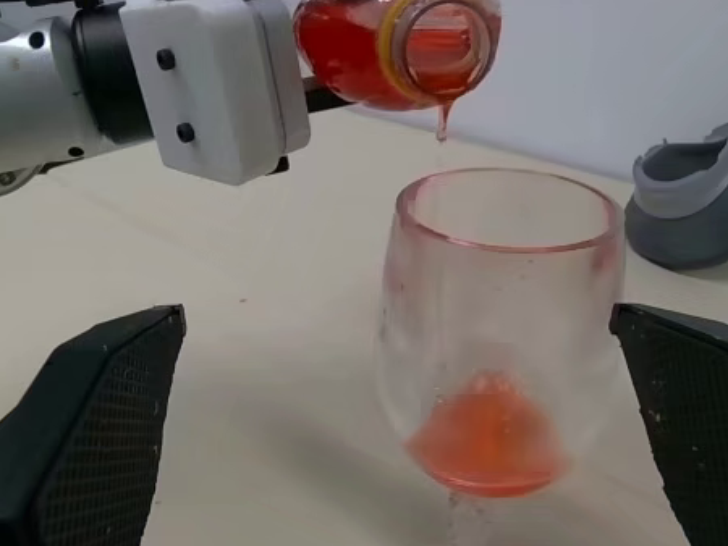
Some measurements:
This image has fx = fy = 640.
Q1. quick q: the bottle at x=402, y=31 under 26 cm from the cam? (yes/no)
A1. yes

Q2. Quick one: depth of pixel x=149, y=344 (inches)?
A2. 3.4 in

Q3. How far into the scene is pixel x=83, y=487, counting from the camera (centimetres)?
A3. 6.4 cm

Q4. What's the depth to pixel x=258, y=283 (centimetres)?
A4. 46.4 cm

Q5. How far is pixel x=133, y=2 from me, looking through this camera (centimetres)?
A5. 17.4 cm

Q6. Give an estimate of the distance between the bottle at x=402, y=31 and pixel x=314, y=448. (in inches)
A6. 8.5 in

